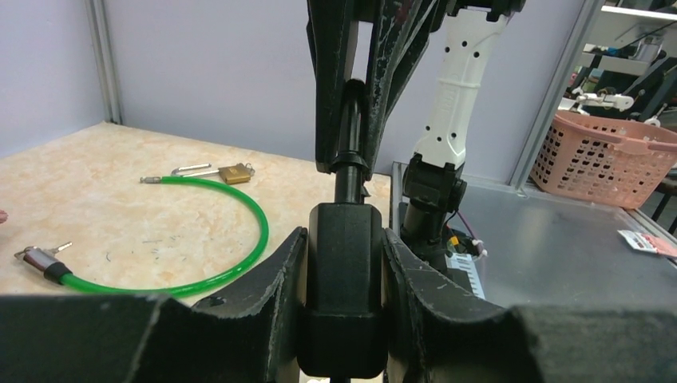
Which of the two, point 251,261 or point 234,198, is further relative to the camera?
point 234,198

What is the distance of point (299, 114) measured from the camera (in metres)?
0.821

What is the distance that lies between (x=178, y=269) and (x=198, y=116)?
21.06 inches

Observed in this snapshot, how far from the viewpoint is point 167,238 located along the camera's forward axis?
0.490 m

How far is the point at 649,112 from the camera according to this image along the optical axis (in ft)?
3.743

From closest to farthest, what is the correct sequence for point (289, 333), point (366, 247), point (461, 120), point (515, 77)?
point (289, 333)
point (366, 247)
point (461, 120)
point (515, 77)

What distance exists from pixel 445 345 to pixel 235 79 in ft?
2.792

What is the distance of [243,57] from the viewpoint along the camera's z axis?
0.780m

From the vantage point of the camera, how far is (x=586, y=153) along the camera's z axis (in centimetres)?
74.8

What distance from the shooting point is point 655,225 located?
2.446ft

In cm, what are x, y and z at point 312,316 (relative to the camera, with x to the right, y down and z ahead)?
(-0.8, 3.3, 9.0)

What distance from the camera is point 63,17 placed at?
0.706 metres

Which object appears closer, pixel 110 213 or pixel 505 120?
pixel 110 213

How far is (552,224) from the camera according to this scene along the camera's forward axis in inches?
27.07

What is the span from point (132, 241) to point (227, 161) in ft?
0.981

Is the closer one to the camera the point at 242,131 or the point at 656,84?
the point at 242,131

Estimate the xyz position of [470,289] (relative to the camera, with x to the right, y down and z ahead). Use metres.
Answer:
(0.175, 0.135, 0.476)

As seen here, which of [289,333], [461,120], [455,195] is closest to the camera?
[289,333]

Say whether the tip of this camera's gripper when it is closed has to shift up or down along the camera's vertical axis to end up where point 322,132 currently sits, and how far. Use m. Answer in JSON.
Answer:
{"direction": "up", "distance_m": 0.040}

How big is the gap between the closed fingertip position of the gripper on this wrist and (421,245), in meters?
0.413

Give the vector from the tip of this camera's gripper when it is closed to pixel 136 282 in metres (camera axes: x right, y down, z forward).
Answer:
(-0.250, 0.090, 0.261)

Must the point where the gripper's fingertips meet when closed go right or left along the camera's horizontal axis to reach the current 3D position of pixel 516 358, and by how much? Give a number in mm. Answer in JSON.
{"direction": "right", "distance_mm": 17}

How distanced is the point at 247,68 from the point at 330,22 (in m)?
0.753

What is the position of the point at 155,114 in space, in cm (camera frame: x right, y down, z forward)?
(-48.4, -19.7, 87.8)

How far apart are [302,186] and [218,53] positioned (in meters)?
0.380

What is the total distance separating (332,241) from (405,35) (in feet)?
0.232

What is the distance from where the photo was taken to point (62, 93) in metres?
0.736
